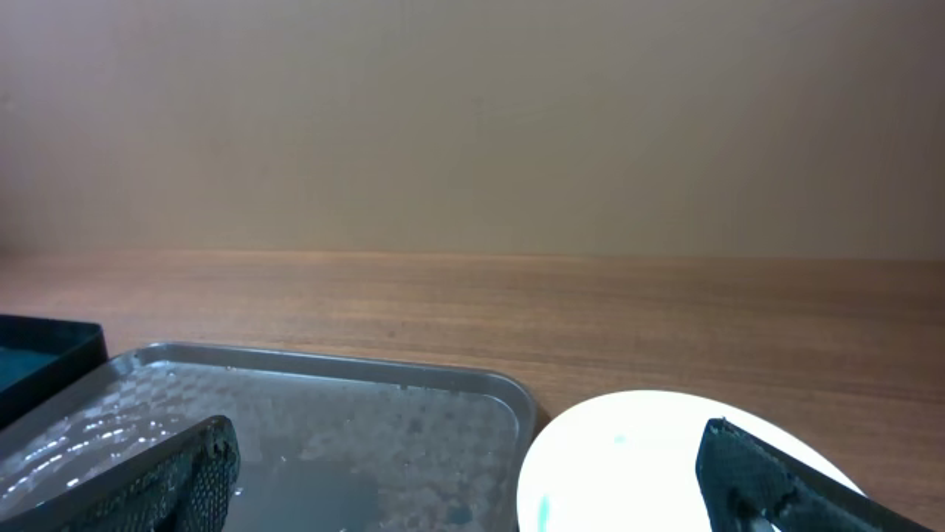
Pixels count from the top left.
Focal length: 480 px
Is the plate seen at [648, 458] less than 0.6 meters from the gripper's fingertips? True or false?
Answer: true
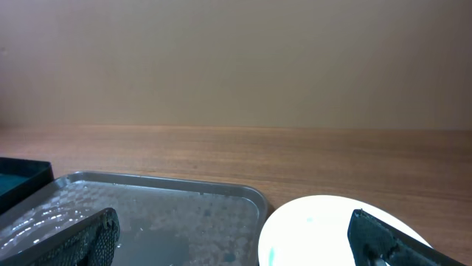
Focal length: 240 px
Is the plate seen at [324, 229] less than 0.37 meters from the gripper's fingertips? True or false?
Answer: true
